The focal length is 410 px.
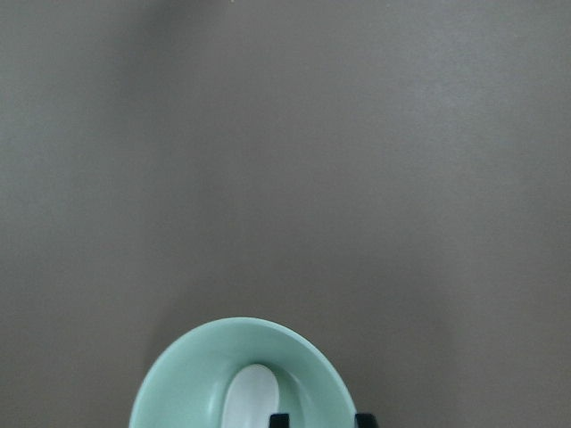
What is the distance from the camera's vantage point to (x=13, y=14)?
0.444m

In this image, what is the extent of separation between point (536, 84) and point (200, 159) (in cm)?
26.4

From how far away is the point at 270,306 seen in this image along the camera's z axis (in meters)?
0.301

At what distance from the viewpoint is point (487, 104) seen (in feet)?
1.003

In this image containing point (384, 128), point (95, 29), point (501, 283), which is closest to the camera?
point (501, 283)

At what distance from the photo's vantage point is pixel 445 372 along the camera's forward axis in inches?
10.47

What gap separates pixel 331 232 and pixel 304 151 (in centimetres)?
7.0

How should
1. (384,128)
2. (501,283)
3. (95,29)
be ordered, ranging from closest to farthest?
(501,283), (384,128), (95,29)

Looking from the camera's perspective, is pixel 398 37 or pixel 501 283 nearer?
pixel 501 283

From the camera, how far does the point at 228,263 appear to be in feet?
1.040

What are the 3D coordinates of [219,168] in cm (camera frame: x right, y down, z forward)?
(-5.6, -3.7, 34.0)

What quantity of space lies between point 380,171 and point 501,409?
0.174m

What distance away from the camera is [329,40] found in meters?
0.350

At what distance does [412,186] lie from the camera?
0.990 ft

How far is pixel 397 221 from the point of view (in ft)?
0.976

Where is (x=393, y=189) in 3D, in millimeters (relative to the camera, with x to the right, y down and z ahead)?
(79, -17, 304)

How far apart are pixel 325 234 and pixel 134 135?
0.195m

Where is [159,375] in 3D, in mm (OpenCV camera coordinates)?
(-77, 99, 250)

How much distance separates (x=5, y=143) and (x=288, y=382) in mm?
350

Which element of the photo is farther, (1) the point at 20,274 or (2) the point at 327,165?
(1) the point at 20,274

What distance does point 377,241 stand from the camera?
297mm

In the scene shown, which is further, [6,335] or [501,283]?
[6,335]
